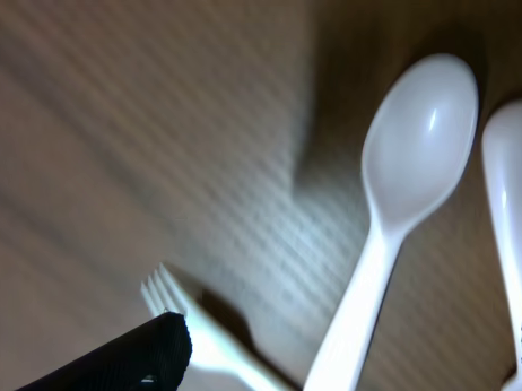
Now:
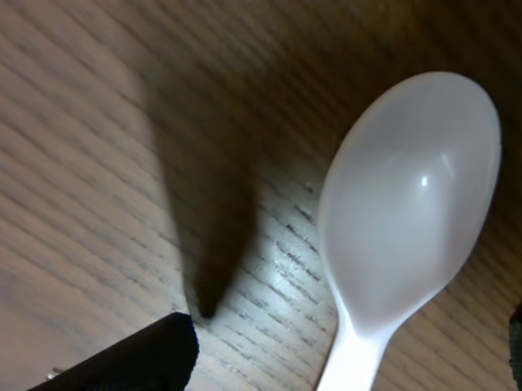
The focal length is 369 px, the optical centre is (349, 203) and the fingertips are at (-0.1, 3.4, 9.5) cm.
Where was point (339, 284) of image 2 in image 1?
[372, 189]
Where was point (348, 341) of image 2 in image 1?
[375, 240]
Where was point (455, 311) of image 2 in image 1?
[450, 236]
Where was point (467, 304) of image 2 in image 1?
[457, 228]
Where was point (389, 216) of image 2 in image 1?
[408, 145]
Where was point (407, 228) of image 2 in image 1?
[420, 155]
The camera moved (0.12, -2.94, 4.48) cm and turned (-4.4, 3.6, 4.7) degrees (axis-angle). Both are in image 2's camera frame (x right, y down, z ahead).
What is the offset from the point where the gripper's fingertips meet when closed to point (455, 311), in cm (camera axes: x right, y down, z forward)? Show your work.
In image 1: (450, 236)
Lens distortion: small
With the camera's turn undone = (450, 236) rotated by (4.4, -3.6, -4.7) degrees = (426, 200)
Disparity in y = 200 - 311 = -111 px
Pixels from centre = 200 - 203 = -3 px
Depth = (focal length × move down - pixels from centre × move ahead) / disparity = (369 × (-2.94) - (-3) × 4.48) / (-111) = (-1084.86 - (-13.44)) / (-111) = -1071.42 / (-111) = 9.7 cm
Right of the camera = (x - centre x) × depth / focal length = (455 - 349) × 9.7 / 369 = 2.8 cm
Down from the camera = (y - centre y) × depth / focal length = (311 - 203) × 9.7 / 369 = 2.8 cm
From the fingertips = (right, down, depth) - fingertips = (2.8, 2.8, 9.7) - (-0.1, 3.4, 9.5) = (2.9, -0.6, 0.2) cm
Between the fingers? maybe
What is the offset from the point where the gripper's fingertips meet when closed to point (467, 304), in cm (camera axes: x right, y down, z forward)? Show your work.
In image 1: (457, 228)
Lens distortion: small
With the camera's turn undone = (457, 228) rotated by (4.4, -3.6, -4.7) degrees = (433, 192)
Disparity in y = 192 - 304 = -112 px
Pixels from centre = 192 - 203 = -11 px
Depth = (focal length × move down - pixels from centre × move ahead) / disparity = (369 × (-2.94) - (-11) × 4.48) / (-112) = (-1084.86 - (-49.28)) / (-112) = -1035.58 / (-112) = 9.2 cm
Right of the camera = (x - centre x) × depth / focal length = (467 - 349) × 9.2 / 369 = 2.9 cm
Down from the camera = (y - centre y) × depth / focal length = (304 - 203) × 9.2 / 369 = 2.5 cm
From the fingertips = (right, down, depth) - fingertips = (2.9, 2.5, 9.2) - (-0.1, 3.4, 9.5) = (3.0, -0.9, -0.3) cm
Between the fingers? maybe
